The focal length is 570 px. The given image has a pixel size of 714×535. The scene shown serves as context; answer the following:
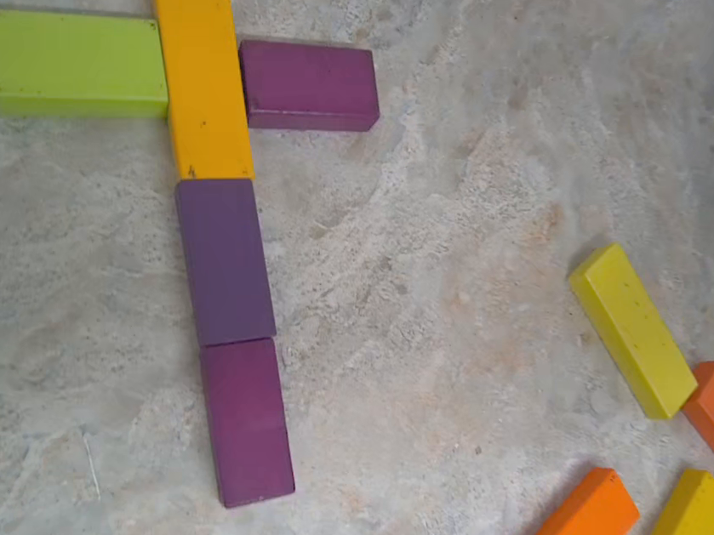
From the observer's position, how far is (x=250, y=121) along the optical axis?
244 millimetres

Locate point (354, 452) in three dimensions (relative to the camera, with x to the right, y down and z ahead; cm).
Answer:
(-0.2, 7.6, 23.7)

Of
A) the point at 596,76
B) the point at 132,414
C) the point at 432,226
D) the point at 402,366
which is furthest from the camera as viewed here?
the point at 596,76

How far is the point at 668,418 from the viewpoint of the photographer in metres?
0.309

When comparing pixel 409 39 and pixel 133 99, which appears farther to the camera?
pixel 409 39

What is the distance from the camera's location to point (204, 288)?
0.216 meters

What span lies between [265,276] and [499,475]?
14.1cm

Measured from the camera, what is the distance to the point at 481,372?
269mm

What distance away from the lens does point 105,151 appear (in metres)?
0.227

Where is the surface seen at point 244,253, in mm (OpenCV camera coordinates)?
(-44, -3, 225)

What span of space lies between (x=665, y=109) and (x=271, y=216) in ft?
0.808

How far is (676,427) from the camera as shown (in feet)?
1.016

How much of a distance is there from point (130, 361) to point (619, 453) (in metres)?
0.244

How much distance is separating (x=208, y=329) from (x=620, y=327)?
0.205m

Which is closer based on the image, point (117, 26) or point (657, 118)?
point (117, 26)

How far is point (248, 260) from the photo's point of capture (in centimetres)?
22.5

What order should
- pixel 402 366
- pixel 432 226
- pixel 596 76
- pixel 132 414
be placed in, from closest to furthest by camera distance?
pixel 132 414 → pixel 402 366 → pixel 432 226 → pixel 596 76

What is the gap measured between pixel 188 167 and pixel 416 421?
0.137 m

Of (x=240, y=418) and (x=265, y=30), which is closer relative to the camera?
(x=240, y=418)

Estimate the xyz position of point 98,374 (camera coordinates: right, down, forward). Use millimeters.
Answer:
(-96, 38, 207)

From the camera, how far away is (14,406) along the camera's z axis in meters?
0.194

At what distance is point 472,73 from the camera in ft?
0.990

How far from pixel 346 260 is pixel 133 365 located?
98 millimetres
